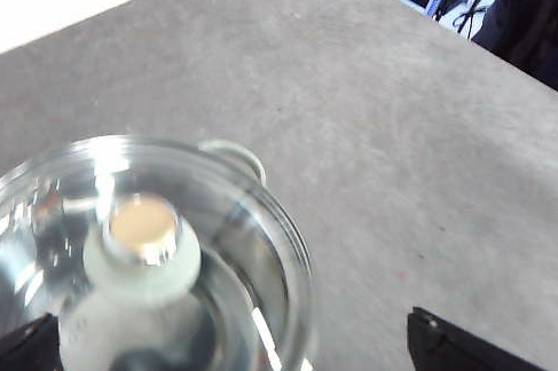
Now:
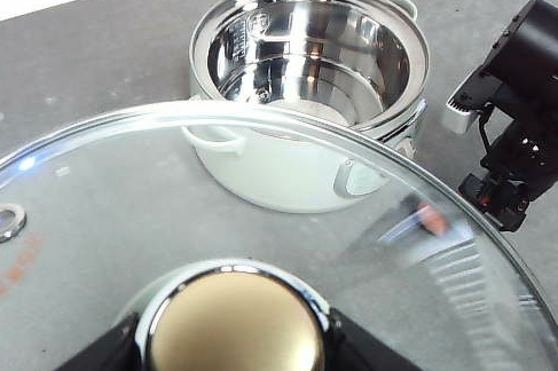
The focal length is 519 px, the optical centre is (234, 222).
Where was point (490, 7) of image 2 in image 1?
[312, 100]
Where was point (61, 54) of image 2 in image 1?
out of view
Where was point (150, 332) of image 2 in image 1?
moved
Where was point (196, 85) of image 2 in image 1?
out of view
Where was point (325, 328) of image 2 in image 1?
on the gripper
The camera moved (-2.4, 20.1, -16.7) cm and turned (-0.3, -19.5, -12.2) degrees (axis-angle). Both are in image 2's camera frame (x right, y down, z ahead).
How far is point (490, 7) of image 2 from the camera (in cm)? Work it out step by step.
Match in image 1: (312, 100)
Lens distortion: small
Without the rotation = (312, 100) rotated by (0.3, 19.5, 12.2) degrees = (539, 123)
Disparity in y = 123 - 7 = 116 px
Pixels from centre = 123 - 222 = -99 px
Depth = (focal length * move down - pixels from centre * move ahead) / disparity = (519 * 20.1 - (-99) * (-16.7)) / 116 = (10431.9 - 1653.3) / 116 = 8778.6 / 116 = 75.7 cm
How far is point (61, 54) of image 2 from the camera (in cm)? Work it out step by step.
Match in image 1: out of view, so can't triangulate
Depth by eye ~ 71.2 cm
